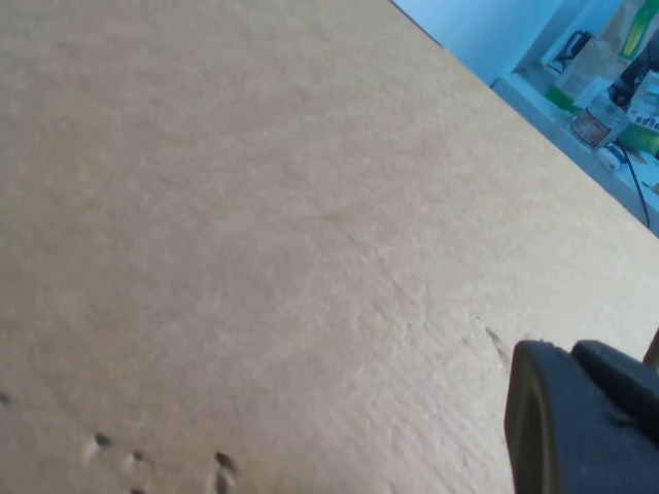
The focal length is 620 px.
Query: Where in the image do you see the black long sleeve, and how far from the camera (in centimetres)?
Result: Not found.
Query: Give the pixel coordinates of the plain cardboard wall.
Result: <258, 237>
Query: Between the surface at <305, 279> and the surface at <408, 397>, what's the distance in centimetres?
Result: 3 cm.
